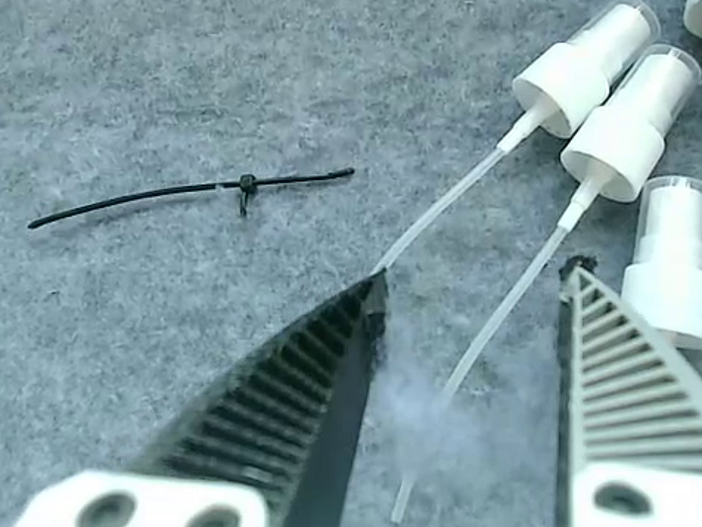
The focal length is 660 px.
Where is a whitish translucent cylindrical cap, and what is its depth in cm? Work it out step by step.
Pixel: (662, 78)
Endpoints: (633, 68), (685, 102)
Span in the image = sqrt((685 - 633)^2 + (102 - 68)^2) = 62 px
True span: about 1.7 cm
Depth = focal length * true span / span in the image = 660 * 1.7 / 62 = 18.1 cm
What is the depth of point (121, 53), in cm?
24.2
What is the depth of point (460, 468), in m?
0.18
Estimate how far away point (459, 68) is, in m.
0.21
